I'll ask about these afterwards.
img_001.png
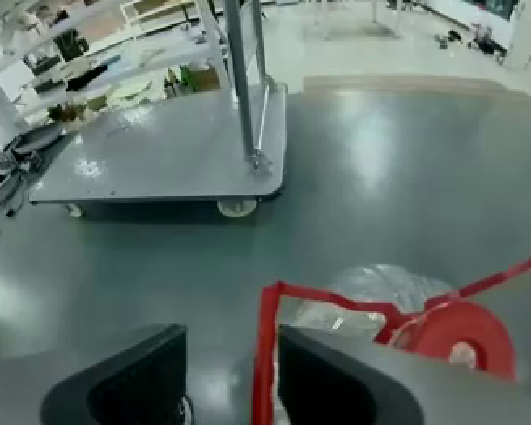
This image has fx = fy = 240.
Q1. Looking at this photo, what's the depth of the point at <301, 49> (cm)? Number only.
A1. 260

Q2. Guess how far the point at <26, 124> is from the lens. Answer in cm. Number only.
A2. 153

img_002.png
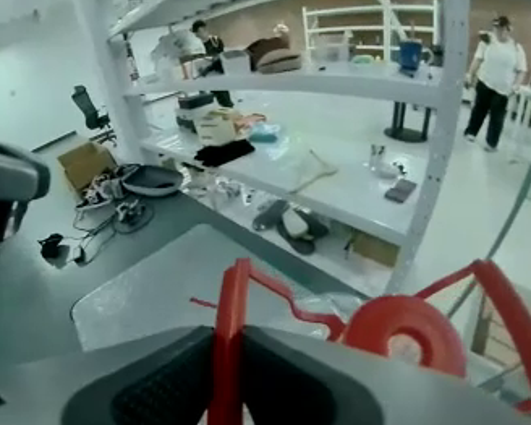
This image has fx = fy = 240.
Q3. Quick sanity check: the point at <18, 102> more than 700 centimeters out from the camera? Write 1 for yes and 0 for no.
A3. 0

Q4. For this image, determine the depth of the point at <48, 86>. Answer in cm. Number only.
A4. 347

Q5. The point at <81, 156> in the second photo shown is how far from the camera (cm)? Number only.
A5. 206

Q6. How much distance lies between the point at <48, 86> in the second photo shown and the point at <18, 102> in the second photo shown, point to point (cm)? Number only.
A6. 69

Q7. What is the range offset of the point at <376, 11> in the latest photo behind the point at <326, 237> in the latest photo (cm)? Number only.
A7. 282

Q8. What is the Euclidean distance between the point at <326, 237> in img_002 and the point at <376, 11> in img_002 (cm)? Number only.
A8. 553

